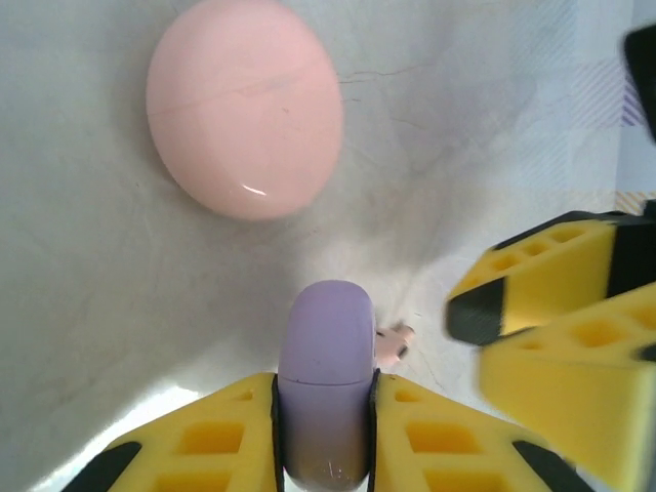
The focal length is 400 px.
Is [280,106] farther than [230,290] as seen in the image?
No

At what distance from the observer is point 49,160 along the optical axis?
0.248ft

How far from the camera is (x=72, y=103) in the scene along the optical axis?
0.077 meters

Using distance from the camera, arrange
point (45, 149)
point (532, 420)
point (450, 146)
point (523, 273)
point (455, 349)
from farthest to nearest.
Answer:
1. point (455, 349)
2. point (450, 146)
3. point (523, 273)
4. point (532, 420)
5. point (45, 149)

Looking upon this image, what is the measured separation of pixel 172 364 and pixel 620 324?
108 millimetres

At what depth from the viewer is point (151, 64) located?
0.260ft

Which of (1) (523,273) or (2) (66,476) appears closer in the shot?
(2) (66,476)

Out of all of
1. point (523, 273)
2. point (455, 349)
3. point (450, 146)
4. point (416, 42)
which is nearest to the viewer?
point (523, 273)

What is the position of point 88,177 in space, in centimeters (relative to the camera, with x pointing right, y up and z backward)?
(-4.7, 1.4, -8.1)

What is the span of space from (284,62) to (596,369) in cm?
9.4

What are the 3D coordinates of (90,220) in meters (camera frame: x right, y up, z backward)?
(-0.047, 0.005, -0.082)

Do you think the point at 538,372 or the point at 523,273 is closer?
the point at 538,372

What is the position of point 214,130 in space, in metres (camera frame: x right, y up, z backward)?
(-0.021, 0.023, -0.079)

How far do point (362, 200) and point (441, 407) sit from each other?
85 millimetres

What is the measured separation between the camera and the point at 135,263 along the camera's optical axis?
8.9 cm

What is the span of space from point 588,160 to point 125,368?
0.435 meters

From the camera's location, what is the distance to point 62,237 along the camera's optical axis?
0.078 metres

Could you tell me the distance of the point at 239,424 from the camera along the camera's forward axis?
0.068m

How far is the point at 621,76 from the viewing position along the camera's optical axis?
44.9 cm

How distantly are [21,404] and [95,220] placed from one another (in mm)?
38

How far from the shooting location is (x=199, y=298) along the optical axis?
0.334 feet

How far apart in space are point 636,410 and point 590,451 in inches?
0.62

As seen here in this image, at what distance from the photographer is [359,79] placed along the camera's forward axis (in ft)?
0.443
